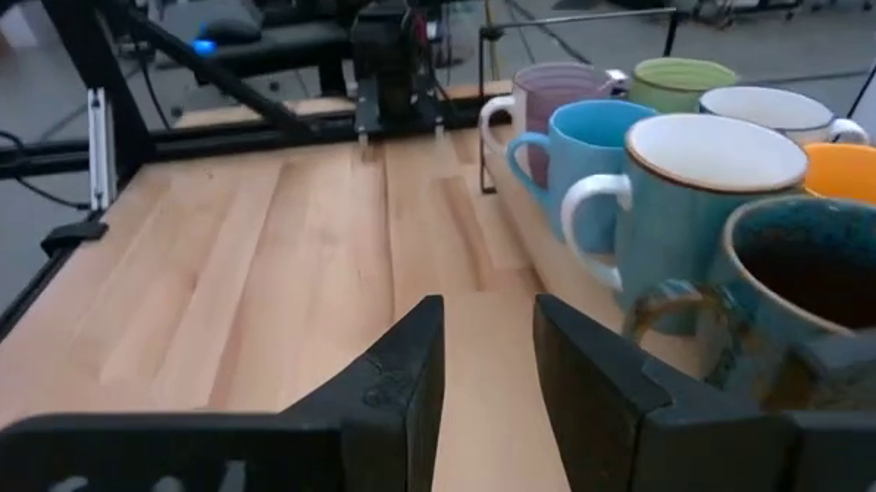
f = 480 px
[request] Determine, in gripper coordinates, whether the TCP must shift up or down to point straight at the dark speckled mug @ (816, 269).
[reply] In the tool frame, the vertical direction toward the dark speckled mug @ (816, 269) is down.
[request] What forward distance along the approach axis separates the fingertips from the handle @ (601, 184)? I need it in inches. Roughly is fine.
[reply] Projected onto the approach axis, the distance from the fingertips to the handle @ (601, 184) comes to 7 inches.
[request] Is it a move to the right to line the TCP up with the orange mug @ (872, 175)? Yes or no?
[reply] Yes
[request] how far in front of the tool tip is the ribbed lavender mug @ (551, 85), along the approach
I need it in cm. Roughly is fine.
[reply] The remaining forward travel before the fingers are even with the ribbed lavender mug @ (551, 85) is 36 centimeters.
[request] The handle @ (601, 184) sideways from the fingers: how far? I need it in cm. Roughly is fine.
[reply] In the left-right direction, the handle @ (601, 184) is displaced from the claw by 8 centimeters right.
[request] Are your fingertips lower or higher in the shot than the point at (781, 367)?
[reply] In the shot, the fingertips appear higher than the point at (781, 367).
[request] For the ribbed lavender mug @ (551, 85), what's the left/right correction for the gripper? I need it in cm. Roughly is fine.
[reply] For the fingers to line up with the ribbed lavender mug @ (551, 85), the hand should shift 8 centimeters right.
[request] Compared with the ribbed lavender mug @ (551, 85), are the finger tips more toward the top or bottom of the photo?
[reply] The finger tips are closer to the bottom edge than the ribbed lavender mug @ (551, 85).
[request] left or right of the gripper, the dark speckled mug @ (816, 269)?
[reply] For alignment with the dark speckled mug @ (816, 269), the direction of travel is right.
